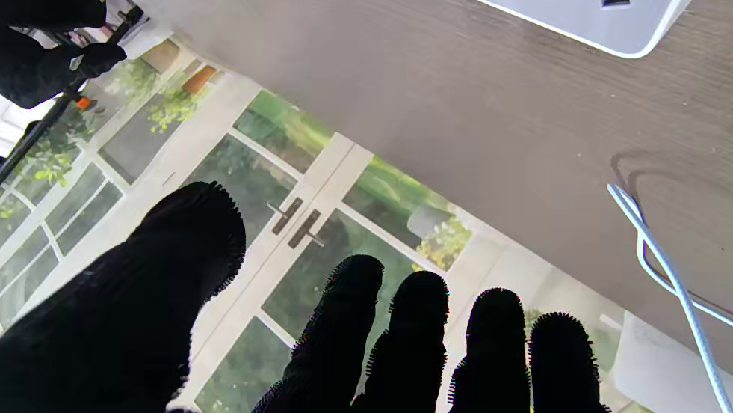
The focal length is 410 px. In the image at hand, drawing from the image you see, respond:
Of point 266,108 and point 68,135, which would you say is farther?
point 68,135

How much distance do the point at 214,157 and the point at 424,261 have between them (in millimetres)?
430

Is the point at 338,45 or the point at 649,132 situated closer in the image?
the point at 649,132

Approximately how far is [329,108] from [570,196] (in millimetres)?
351

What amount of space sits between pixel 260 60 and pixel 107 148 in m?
0.485

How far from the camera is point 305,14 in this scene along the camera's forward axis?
33.4 cm

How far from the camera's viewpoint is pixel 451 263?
541mm

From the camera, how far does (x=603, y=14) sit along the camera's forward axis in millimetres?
107

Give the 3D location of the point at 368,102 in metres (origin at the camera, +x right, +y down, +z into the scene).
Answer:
(0.003, -0.107, 0.422)

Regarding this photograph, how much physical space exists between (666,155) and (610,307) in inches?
13.28

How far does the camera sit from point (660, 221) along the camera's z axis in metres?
0.236

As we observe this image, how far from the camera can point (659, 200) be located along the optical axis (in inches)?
8.65

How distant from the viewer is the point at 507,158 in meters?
0.307

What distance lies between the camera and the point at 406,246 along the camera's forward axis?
56.9 cm

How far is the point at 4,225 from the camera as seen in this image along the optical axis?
938 millimetres

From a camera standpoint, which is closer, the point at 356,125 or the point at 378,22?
the point at 378,22

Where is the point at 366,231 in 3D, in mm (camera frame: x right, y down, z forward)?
(0, 36, 595)

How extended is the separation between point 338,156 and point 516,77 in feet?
1.460

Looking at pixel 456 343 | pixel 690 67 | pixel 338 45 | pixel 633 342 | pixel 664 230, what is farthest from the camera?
pixel 456 343

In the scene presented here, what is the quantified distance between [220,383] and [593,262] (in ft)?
1.797

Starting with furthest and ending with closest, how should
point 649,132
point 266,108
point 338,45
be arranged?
point 266,108 → point 338,45 → point 649,132

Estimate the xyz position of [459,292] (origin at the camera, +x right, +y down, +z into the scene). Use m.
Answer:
(0.122, 0.111, 0.528)

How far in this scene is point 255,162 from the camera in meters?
0.703
